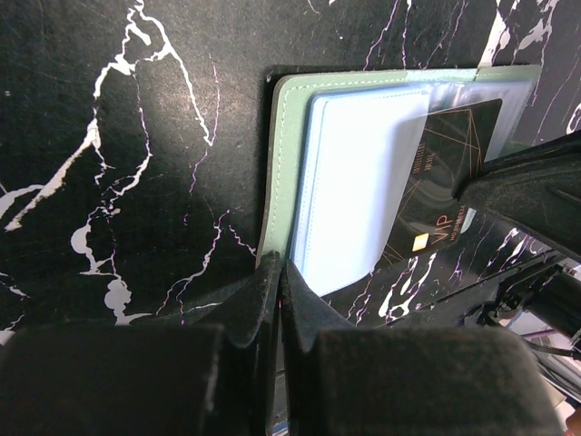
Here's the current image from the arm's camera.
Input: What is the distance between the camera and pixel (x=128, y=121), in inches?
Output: 3.7 in
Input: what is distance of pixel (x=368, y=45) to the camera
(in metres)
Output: 0.120 m
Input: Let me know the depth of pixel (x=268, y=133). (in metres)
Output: 0.118 m
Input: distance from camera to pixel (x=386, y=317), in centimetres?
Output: 25.0 cm
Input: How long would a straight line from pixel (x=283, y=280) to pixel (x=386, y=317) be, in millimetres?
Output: 157 mm
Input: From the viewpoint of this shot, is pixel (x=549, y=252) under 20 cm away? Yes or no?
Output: No
